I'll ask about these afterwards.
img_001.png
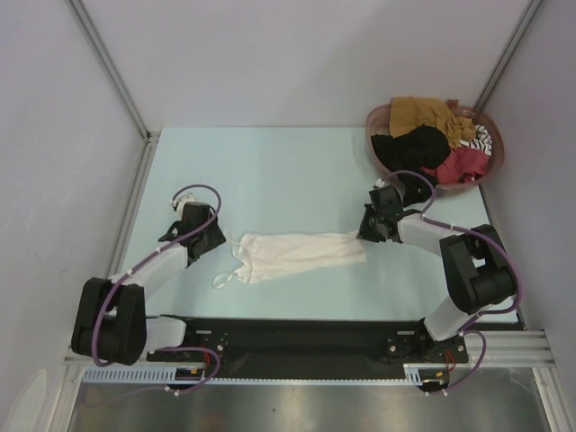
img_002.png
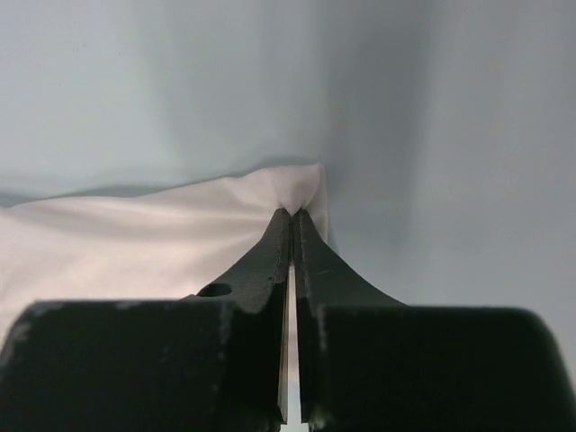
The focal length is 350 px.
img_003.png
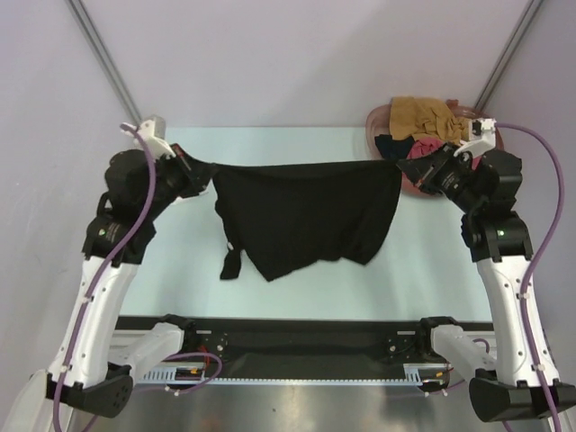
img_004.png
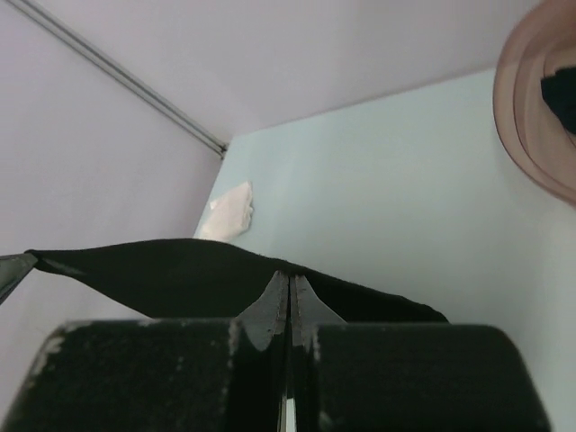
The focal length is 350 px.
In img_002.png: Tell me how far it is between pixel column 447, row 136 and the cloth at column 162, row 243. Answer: Close to 0.151 metres.
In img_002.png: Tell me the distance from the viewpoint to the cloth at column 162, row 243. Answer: It's roughly 0.193 metres from the lens.
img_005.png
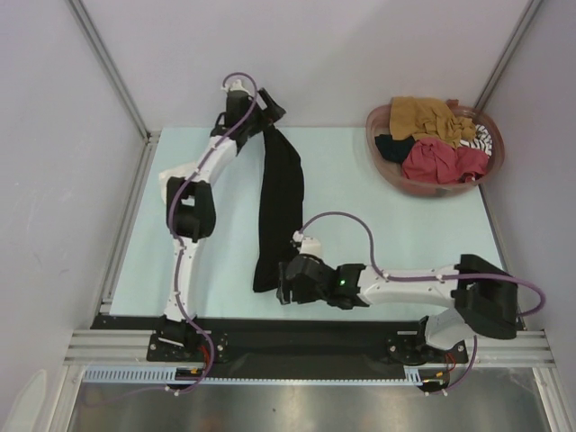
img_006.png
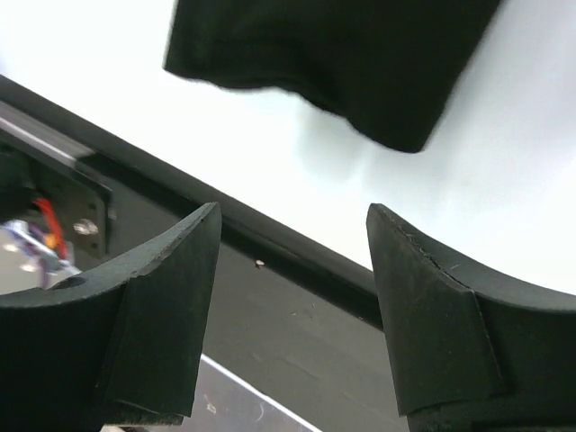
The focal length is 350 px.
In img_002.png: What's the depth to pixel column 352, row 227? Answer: Roughly 0.136 metres from the viewpoint.
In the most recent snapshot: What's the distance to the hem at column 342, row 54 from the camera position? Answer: Roughly 0.181 metres.
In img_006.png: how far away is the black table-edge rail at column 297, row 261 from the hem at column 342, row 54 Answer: About 0.133 metres apart.
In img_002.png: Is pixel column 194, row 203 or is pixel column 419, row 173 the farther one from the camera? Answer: It's pixel column 194, row 203.
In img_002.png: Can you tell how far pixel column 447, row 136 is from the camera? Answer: Roughly 0.112 metres from the viewpoint.
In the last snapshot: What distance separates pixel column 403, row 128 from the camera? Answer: I'd estimate 0.182 metres.
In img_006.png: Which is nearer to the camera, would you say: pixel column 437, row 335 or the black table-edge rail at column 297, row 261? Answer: Looks like pixel column 437, row 335.
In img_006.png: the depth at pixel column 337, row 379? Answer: Maybe 0.245 metres.
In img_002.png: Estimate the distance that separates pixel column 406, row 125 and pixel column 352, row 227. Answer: About 0.042 metres.
